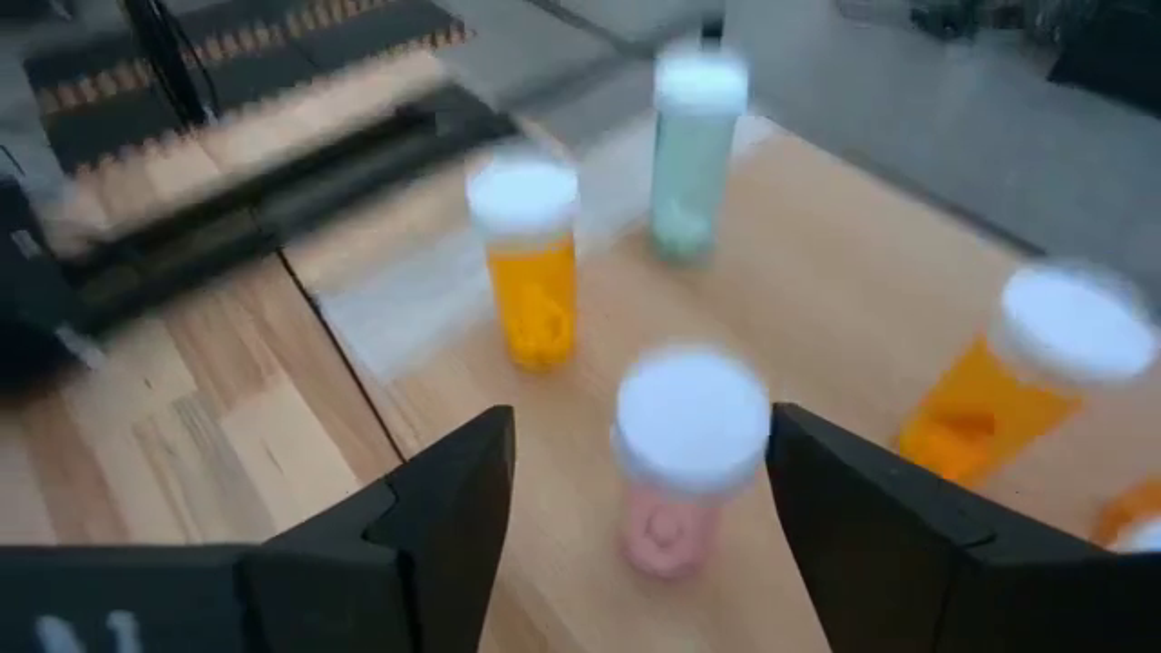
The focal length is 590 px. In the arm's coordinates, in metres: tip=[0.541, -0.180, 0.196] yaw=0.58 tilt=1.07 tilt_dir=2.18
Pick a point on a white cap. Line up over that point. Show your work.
White cap: pixel (692, 434)
Where the gripper would land: (646, 429)
Gap right in the image ~ 0.008 m
Gap up in the image ~ -0.006 m
Image right, in the arm's axes = (cos(yaw), sin(yaw)) = (cos(0.58), sin(0.58)) = (0.836, 0.548)
Image up, in the arm's axes = (-sin(yaw), cos(yaw)) = (-0.548, 0.836)
Move = gap right * image right + gap up * image up = 0.008 * (0.836, 0.548) + (-0.006) * (-0.548, 0.836) = (0.010, -0.001) m
Goal = tip + move = (0.541, -0.180) + (0.010, -0.001) = (0.551, -0.181) m
Distance to move = sqrt(0.010**2 + (-0.001)**2) = 0.010 m
Lined up before the move (within 0.02 m)? 0.010 < 0.02, so yes
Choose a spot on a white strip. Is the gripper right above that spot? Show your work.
White strip: pixel (421, 302)
Where the gripper would land: (646, 429)
Gap right in the image ~ -0.070 m
Gap up in the image ~ 0.078 m
Image right, in the arm's axes = (cos(yaw), sin(yaw)) = (cos(0.58), sin(0.58)) = (0.836, 0.548)
Image up, in the arm's axes = (-sin(yaw), cos(yaw)) = (-0.548, 0.836)
Move = gap right * image right + gap up * image up = -0.070 * (0.836, 0.548) + 0.078 * (-0.548, 0.836) = (-0.101, 0.027) m
Goal = tip + move = (0.541, -0.180) + (-0.101, 0.027) = (0.440, -0.153) m
Distance to move = sqrt((-0.101)**2 + 0.027**2) = 0.105 m
Lined up (within 0.02 m)? 0.105 >= 0.02, so no
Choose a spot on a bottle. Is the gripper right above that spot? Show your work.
Bottle: pixel (521, 191)
Where the gripper would land: (646, 429)
Gap right in the image ~ -0.026 m
Gap up in the image ~ 0.057 m
Image right, in the arm's axes = (cos(yaw), sin(yaw)) = (cos(0.58), sin(0.58)) = (0.836, 0.548)
Image up, in the arm's axes = (-sin(yaw), cos(yaw)) = (-0.548, 0.836)
Move = gap right * image right + gap up * image up = -0.026 * (0.836, 0.548) + 0.057 * (-0.548, 0.836) = (-0.053, 0.033) m
Goal = tip + move = (0.541, -0.180) + (-0.053, 0.033) = (0.488, -0.147) m
Distance to move = sqrt((-0.053)**2 + 0.033**2) = 0.062 m
Lined up (within 0.02 m)? 0.062 >= 0.02, so no
